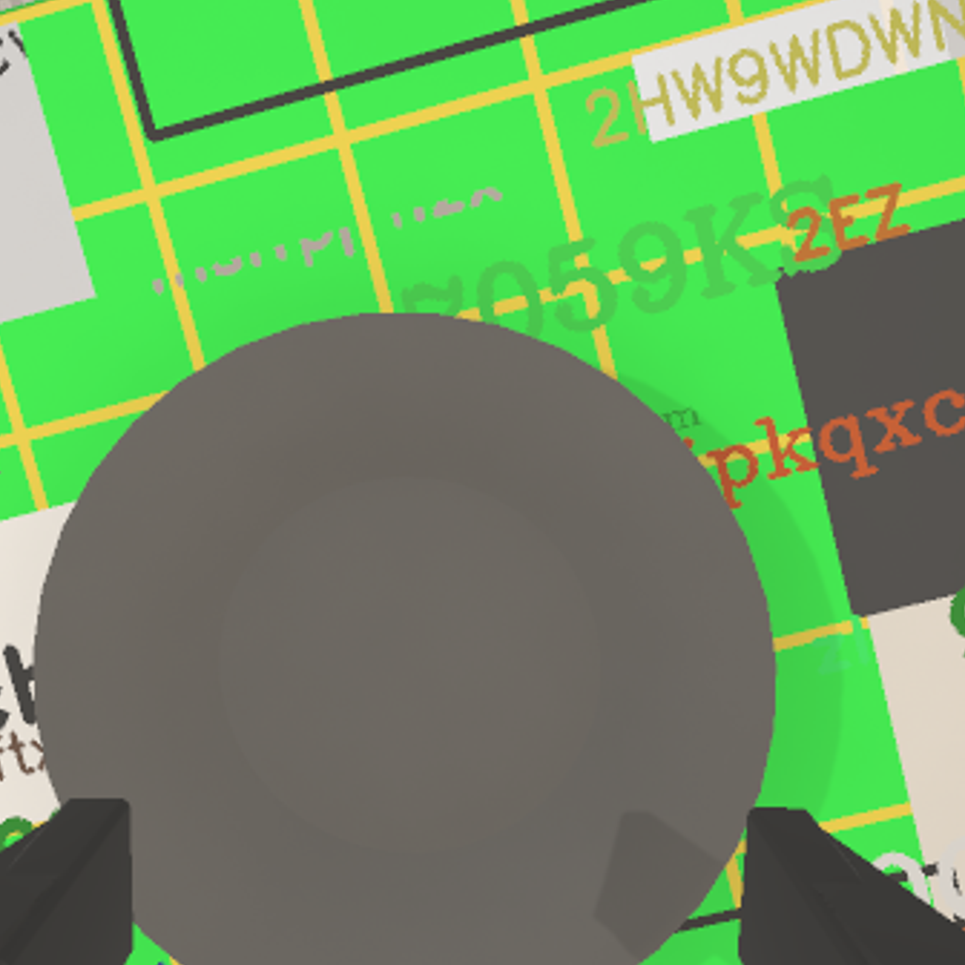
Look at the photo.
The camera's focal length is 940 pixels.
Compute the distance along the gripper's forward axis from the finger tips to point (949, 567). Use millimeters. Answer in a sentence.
The axial distance from the jaws to point (949, 567) is 83 mm.
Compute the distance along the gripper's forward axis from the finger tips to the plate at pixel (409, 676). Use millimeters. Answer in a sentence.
The axial distance from the jaws to the plate is 85 mm.
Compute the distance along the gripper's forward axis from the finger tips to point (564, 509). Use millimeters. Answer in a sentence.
The axial distance from the jaws to point (564, 509) is 81 mm.
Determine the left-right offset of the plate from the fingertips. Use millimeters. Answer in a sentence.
Measured sideways from the fingers, the position of the plate is 8 mm left.
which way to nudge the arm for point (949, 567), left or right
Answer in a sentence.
Compared with the jaws, point (949, 567) is off to the right.
